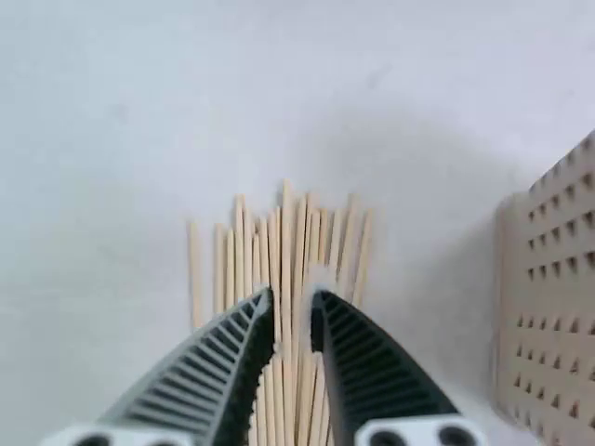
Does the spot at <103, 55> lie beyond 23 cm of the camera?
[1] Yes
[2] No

[1] Yes

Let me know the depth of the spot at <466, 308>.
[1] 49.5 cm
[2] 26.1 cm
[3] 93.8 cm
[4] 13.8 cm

[2] 26.1 cm

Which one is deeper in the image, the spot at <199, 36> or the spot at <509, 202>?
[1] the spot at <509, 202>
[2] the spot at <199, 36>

[2] the spot at <199, 36>

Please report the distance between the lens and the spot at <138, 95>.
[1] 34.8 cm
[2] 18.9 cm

[1] 34.8 cm

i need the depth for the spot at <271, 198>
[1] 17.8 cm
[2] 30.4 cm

[2] 30.4 cm

